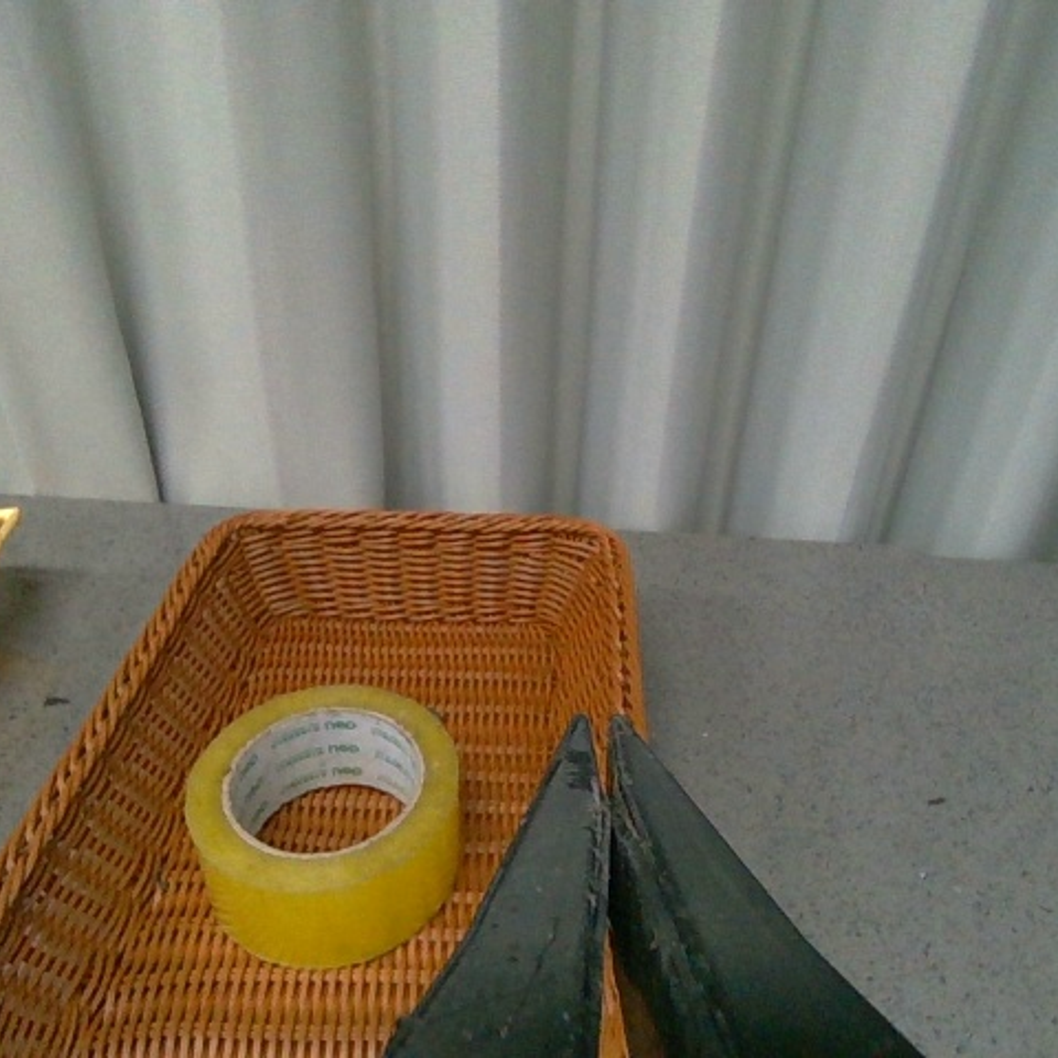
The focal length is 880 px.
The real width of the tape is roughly 4.1 inches.
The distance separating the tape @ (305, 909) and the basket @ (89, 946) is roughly 3.6 inches.
